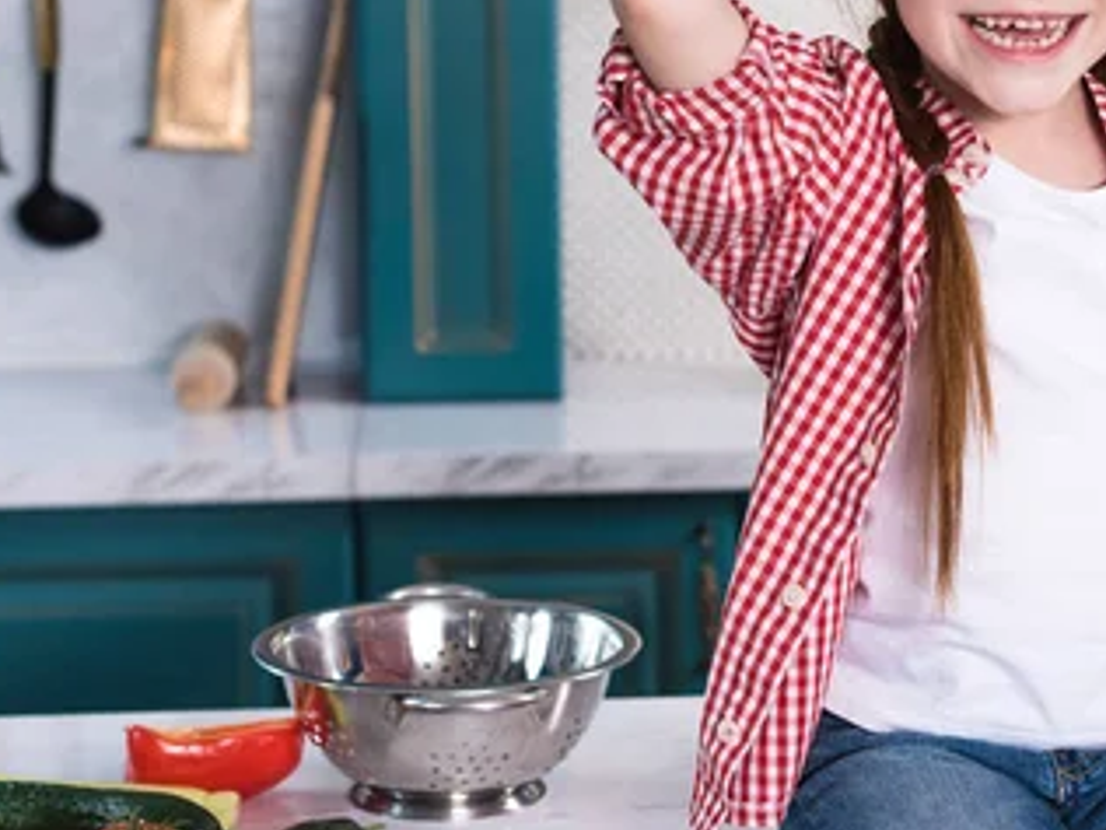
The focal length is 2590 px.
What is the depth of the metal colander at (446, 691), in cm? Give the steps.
Edges: (257, 662), (640, 638)
True size: about 24.1 cm
Size in the image = sqrt((640 - 257)^2 + (662 - 638)^2) = 384 px
Distance from the camera = focal length * true size / size in the image = 2590 * 24.1 / 384 = 162.5 cm
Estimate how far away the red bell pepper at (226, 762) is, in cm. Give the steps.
Edges: (127, 766), (303, 756)
True size: about 11.3 cm
Size in the image = sqrt((303 - 127)^2 + (766 - 756)^2) = 176 px
Distance from the camera = focal length * true size / size in the image = 2590 * 11.3 / 176 = 166.3 cm
